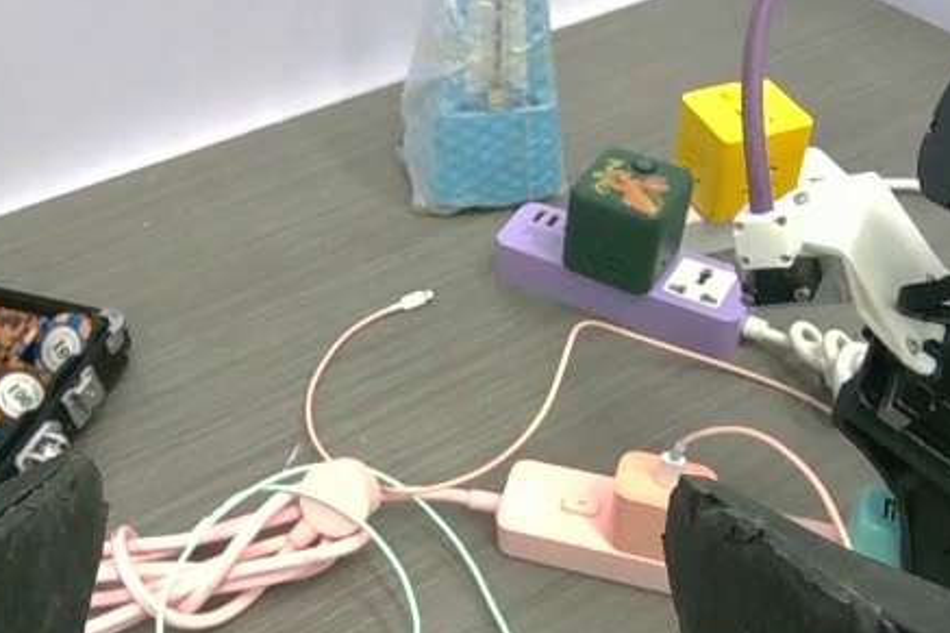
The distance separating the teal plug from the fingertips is 308 millimeters.
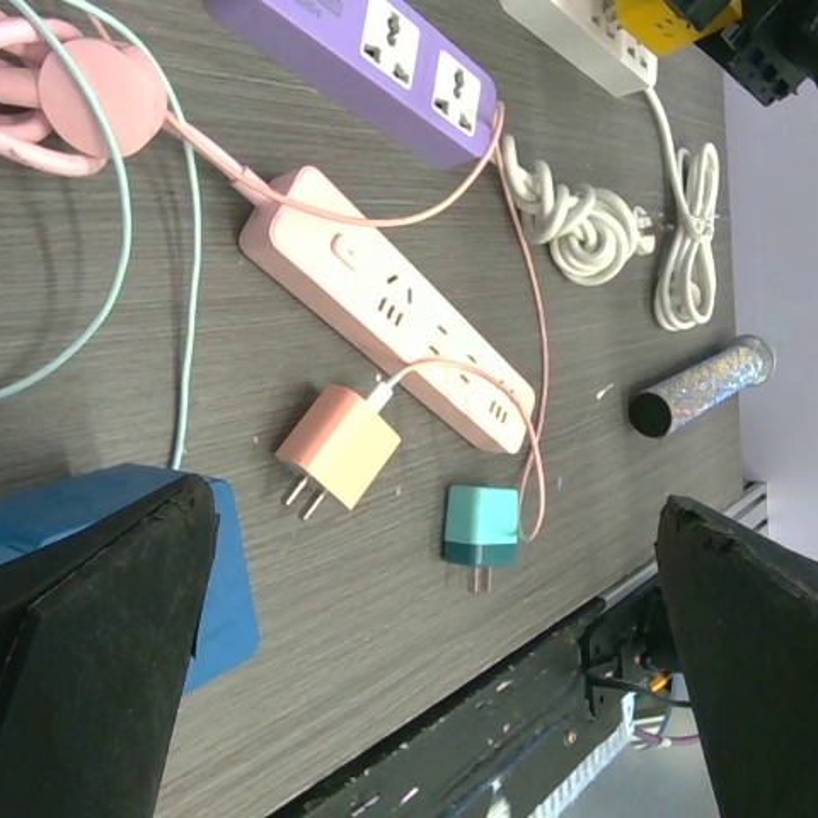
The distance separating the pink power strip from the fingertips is 204 millimeters.
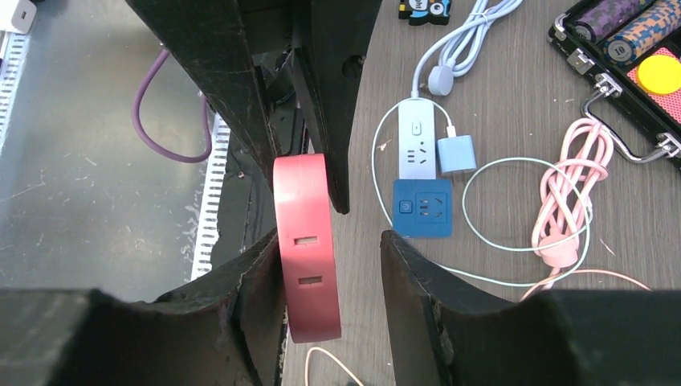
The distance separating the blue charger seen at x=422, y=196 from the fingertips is 225 millimeters.
